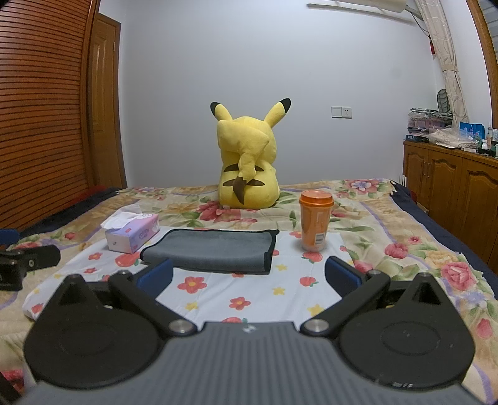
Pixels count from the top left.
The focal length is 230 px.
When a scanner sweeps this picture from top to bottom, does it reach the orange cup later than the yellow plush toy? Yes.
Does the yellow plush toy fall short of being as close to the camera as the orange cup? Yes.
